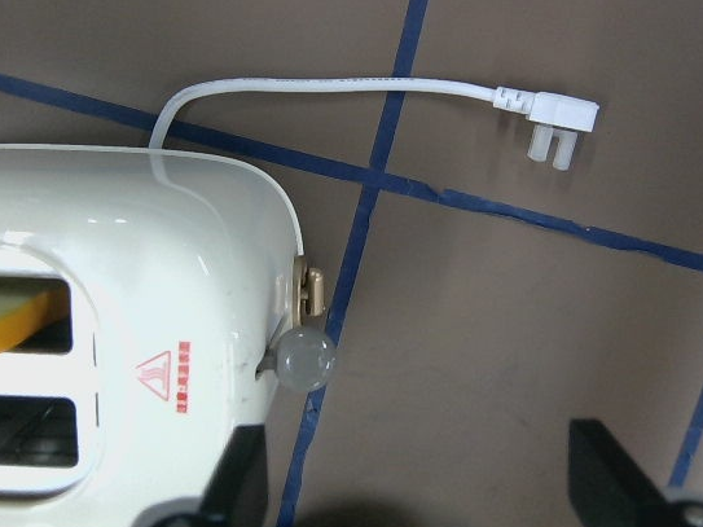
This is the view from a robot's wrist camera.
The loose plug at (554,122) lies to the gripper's right.
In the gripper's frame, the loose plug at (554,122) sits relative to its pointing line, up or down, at ninety-eight millimetres up.
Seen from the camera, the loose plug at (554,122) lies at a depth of three hundred eighteen millimetres.
